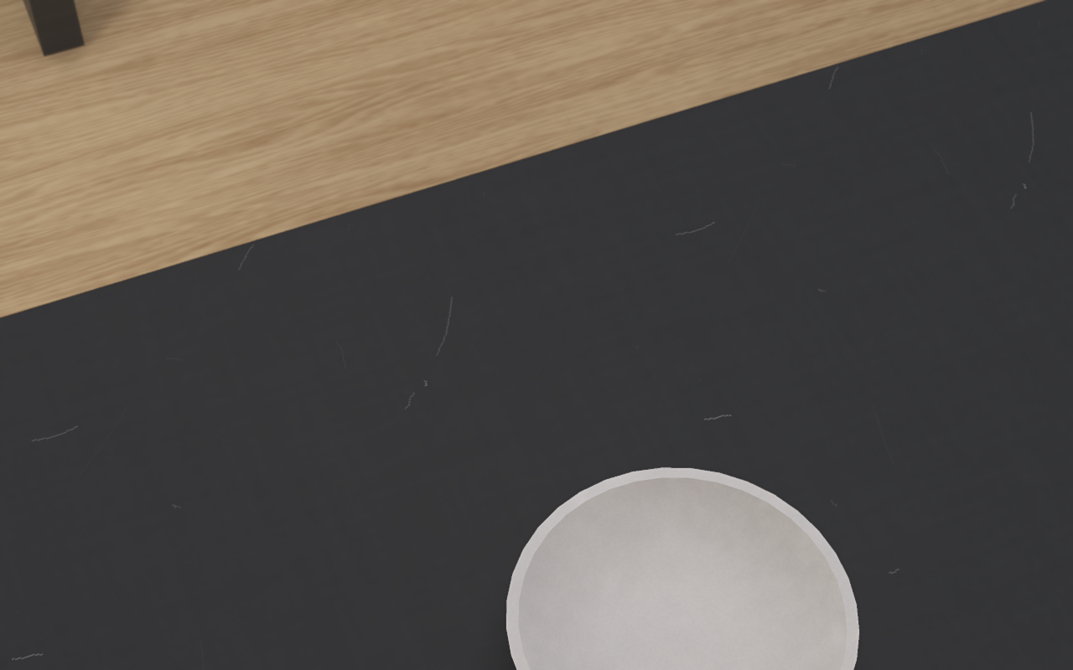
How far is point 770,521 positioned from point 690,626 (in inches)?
1.33

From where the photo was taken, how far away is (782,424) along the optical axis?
544mm

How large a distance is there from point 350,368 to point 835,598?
152 mm

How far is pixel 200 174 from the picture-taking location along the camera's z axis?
1.53 metres

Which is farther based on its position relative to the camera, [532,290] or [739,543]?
[532,290]

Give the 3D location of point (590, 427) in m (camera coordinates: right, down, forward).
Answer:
(0.015, 0.026, 0.542)

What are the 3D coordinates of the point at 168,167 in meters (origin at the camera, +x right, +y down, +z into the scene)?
(-0.288, -0.131, 1.537)

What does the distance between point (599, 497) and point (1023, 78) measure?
22.1cm

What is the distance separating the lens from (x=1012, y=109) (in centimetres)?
61.6

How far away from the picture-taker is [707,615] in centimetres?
50.3

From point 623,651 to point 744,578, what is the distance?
0.125ft

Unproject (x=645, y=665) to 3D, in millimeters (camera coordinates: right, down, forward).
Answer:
(27, 83, 495)

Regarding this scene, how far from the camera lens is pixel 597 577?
1.663 feet

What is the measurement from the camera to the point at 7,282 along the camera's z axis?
1466 mm

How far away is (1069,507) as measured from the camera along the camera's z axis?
529 millimetres

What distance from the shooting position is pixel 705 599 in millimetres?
506

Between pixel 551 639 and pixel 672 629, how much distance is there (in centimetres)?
3.2

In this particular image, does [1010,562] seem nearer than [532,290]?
Yes

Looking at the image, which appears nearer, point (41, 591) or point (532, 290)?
point (41, 591)

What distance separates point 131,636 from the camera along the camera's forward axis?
502 millimetres

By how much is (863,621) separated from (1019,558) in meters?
0.05
